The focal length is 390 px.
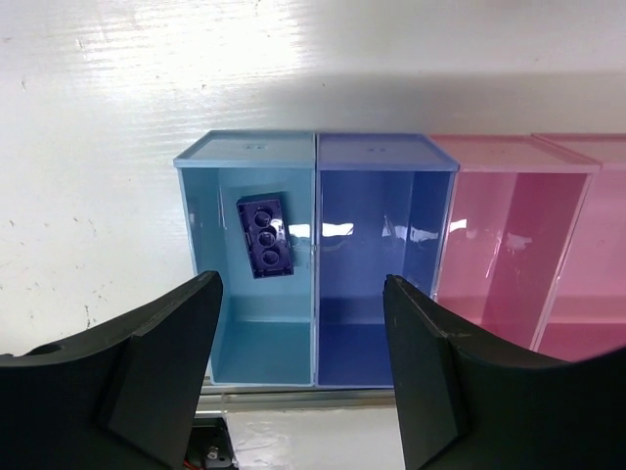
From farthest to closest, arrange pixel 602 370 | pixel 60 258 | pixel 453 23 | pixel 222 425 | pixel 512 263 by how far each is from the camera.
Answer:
pixel 222 425 → pixel 60 258 → pixel 512 263 → pixel 453 23 → pixel 602 370

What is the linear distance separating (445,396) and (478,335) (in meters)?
0.02

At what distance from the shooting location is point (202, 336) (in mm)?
125

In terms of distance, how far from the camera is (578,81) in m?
0.25

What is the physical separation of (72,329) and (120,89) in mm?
225

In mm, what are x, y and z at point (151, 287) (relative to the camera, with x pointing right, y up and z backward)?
(-138, -41, -326)

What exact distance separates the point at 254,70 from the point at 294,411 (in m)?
0.32

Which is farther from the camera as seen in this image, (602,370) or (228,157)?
(228,157)

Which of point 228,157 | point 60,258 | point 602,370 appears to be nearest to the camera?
point 602,370

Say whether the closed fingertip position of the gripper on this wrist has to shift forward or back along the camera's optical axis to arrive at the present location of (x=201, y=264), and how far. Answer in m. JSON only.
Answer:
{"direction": "forward", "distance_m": 0.094}

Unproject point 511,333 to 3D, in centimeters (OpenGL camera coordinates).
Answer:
(14.8, -7.1, -28.5)

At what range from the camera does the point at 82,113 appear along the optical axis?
0.26 metres

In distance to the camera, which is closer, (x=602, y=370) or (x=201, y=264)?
(x=602, y=370)

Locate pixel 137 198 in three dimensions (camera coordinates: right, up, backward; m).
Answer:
(-0.132, 0.030, -0.288)

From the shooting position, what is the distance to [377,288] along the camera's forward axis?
31.9 cm

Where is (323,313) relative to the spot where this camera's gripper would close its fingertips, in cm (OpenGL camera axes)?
(1.5, -4.8, -18.0)

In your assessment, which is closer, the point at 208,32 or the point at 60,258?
the point at 208,32

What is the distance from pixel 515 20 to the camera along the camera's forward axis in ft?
0.76

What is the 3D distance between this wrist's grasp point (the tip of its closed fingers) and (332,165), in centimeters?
7.5

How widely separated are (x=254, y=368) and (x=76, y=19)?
25.8 cm

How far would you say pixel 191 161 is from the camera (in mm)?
198

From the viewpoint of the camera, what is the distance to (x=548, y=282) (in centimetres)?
23.9

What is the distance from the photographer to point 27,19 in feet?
0.77

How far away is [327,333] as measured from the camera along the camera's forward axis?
321mm

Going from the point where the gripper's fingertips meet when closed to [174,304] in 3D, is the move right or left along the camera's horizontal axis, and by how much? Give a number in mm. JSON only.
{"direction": "left", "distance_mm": 32}

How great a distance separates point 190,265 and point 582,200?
0.901 ft

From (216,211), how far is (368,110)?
5.00 inches
